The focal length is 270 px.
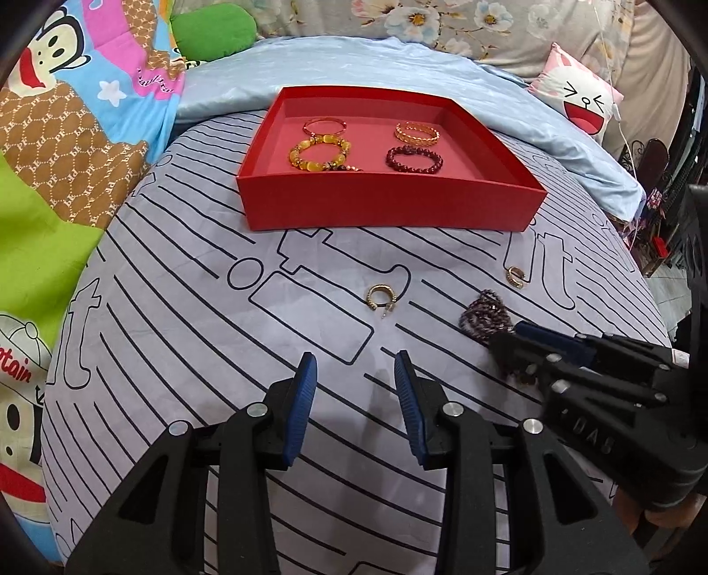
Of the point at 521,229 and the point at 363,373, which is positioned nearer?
the point at 363,373

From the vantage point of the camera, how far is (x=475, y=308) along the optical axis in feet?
0.56

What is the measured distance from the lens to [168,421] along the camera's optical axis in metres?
0.11

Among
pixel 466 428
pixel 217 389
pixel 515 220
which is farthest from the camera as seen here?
pixel 515 220

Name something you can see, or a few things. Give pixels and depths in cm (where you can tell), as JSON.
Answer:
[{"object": "bunched dark bead necklace", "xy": [482, 309]}, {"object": "white cartoon pillow", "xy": [580, 97]}, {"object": "pale blue cover", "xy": [354, 61], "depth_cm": 47.2}, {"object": "cartoon monkey blanket", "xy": [66, 132]}, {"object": "dark red bead bracelet", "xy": [413, 159]}, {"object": "red box", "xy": [390, 207], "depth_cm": 18.7}]

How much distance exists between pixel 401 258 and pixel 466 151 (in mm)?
216

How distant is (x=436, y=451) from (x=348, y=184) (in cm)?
15.4

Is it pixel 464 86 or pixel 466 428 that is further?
pixel 464 86

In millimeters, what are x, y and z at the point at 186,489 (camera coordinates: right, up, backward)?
(-44, -53, -46)

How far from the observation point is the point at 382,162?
10.22 inches

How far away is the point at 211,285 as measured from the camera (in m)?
0.16

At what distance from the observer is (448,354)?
15.2 cm

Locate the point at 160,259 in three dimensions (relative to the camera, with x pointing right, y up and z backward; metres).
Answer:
(-0.150, 0.022, -0.172)

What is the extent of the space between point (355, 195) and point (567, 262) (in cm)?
21.5

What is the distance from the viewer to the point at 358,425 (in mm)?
128

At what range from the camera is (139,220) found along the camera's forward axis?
0.19 metres

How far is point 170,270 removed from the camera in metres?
0.17

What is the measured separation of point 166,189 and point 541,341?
0.34 m
